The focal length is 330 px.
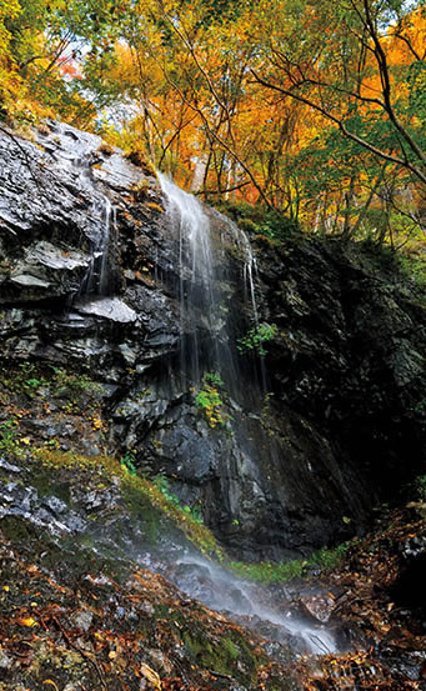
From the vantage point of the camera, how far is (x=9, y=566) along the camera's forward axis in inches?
90.0

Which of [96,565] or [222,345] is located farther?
[222,345]

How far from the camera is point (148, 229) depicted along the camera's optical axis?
694 centimetres

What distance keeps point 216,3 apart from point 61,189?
3584mm

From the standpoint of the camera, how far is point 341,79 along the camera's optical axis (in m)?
10.0

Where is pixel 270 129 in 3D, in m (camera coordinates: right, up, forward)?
(2.06, 7.77, 11.48)

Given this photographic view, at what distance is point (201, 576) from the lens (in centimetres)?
403

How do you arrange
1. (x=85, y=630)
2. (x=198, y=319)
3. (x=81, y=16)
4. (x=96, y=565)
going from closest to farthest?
(x=85, y=630)
(x=96, y=565)
(x=81, y=16)
(x=198, y=319)

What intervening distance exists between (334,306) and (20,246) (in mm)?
7790

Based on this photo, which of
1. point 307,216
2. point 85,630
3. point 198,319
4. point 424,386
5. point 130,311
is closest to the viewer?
point 85,630

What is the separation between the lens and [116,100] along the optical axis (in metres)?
11.9

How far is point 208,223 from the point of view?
8341 millimetres

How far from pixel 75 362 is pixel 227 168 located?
486 inches

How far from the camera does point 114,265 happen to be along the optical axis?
19.9ft

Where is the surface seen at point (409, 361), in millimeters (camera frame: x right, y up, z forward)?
(5270, -420, 8819)

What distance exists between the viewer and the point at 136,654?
2.15 metres

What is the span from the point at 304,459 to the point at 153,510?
4.40 m

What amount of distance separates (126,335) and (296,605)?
4.97 meters

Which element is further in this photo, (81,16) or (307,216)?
(307,216)

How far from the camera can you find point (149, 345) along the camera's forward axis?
631 cm

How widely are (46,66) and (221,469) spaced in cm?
1320

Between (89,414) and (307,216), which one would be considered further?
(307,216)

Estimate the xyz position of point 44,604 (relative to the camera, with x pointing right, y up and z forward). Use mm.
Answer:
(-1044, -1597, 2079)
